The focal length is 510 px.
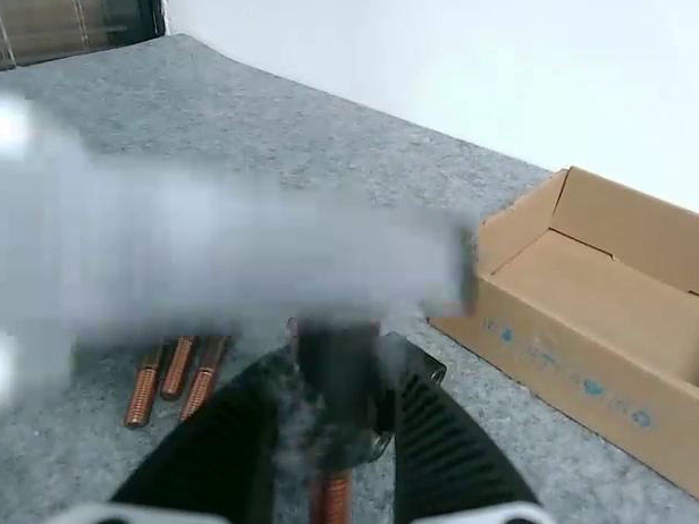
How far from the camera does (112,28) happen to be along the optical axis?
704mm

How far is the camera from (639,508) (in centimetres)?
21.2

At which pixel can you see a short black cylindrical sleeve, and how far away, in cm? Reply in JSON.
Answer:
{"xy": [338, 354], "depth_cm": 11.2}

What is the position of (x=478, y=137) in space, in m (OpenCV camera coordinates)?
(0.124, -0.120, 0.492)

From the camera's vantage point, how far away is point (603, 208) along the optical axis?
34.2 cm

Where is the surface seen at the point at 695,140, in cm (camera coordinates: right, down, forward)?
(26.5, -9.4, 38.6)

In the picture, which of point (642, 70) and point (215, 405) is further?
point (642, 70)

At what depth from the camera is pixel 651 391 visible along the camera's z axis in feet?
0.687

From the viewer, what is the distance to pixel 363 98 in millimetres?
554

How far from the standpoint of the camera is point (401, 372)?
11.6 centimetres

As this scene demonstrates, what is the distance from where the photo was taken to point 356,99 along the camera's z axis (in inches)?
22.04

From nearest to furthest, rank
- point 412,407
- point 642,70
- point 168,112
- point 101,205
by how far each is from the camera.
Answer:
point 101,205 < point 412,407 < point 642,70 < point 168,112

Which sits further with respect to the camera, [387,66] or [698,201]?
[387,66]

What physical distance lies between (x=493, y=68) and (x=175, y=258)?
432 mm

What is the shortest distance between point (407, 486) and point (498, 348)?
0.184m

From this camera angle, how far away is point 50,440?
0.225m

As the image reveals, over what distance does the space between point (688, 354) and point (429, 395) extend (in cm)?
24.8

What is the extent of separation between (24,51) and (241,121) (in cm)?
36.5

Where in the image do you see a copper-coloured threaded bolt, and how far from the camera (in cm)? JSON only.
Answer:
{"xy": [330, 503], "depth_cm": 11.7}
